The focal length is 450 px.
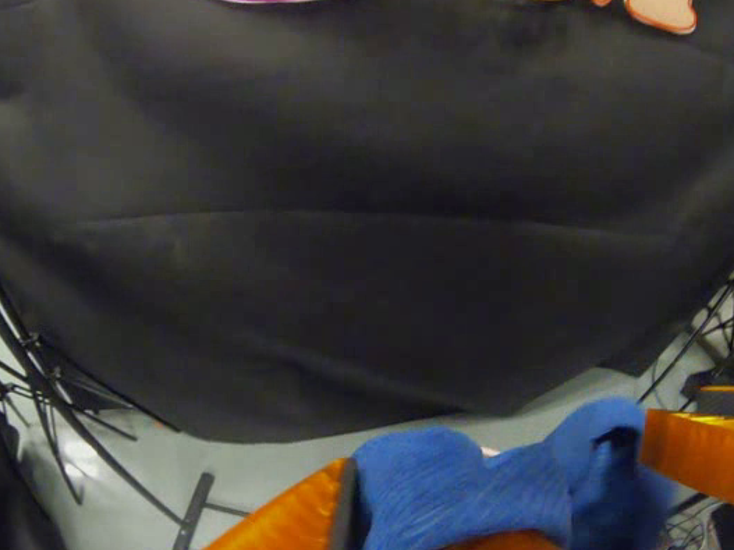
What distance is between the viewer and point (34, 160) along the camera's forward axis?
1.478 ft

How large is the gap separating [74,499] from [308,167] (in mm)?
1242

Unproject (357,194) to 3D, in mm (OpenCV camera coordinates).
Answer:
(-12, -112, 535)

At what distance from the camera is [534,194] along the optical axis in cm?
54.4

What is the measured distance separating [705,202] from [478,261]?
41.9 centimetres

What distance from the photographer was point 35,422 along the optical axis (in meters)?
1.053

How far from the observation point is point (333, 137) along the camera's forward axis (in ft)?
1.611

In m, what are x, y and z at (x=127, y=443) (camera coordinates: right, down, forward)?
(-0.708, 0.556, 1.084)

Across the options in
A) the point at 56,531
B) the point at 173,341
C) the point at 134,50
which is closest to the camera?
the point at 134,50

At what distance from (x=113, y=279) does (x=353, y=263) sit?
0.358 m

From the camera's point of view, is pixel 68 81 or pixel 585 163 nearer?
pixel 68 81

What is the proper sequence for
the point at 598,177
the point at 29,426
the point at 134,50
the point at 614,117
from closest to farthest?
the point at 134,50, the point at 614,117, the point at 598,177, the point at 29,426

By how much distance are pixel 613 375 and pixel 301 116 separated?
1190 millimetres

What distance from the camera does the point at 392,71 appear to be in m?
0.450

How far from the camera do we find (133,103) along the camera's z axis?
0.437 meters

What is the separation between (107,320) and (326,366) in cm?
38.8

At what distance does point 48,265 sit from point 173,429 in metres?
0.741

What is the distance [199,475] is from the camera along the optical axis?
104.2 centimetres

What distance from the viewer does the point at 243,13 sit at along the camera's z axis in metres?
0.392

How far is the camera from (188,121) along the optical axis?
462mm

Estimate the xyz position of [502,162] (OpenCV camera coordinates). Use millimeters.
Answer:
(162, -156, 505)

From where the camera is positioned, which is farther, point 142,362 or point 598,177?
point 142,362

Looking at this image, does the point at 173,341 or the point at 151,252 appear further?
the point at 173,341
